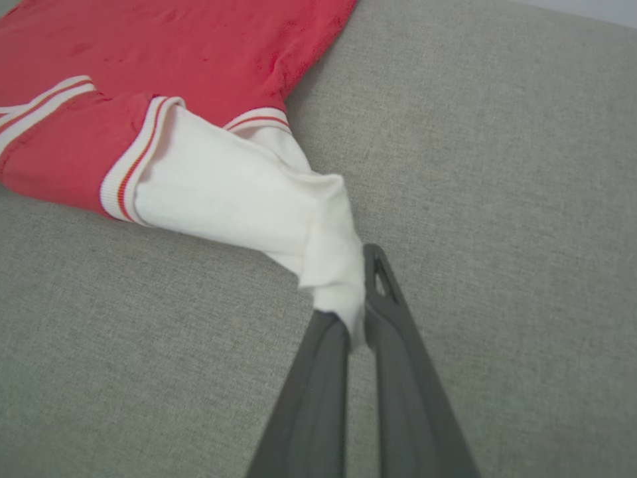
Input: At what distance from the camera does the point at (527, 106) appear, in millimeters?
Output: 218 mm.
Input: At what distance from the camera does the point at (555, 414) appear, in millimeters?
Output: 144 mm.
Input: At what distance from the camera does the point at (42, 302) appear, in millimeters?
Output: 201 mm.
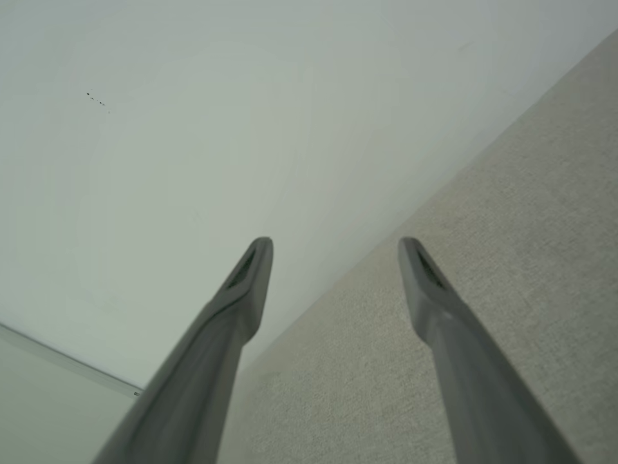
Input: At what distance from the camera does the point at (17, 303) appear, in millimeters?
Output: 862 mm.
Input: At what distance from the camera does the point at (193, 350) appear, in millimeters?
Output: 71 mm.
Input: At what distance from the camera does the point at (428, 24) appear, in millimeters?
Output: 462 mm.
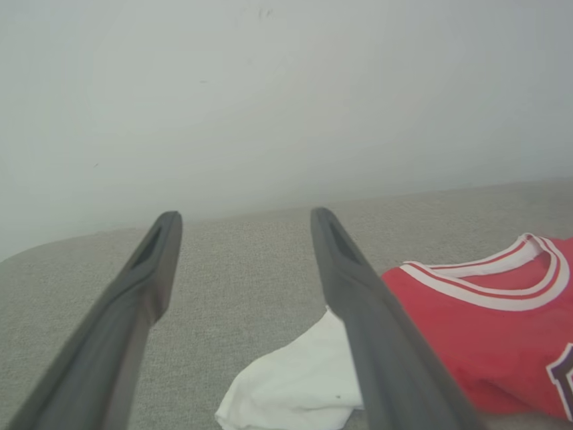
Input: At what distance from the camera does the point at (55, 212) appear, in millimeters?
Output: 567 mm.
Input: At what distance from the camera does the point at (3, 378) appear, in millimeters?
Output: 247 mm.
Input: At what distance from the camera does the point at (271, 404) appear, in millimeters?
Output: 224 mm.
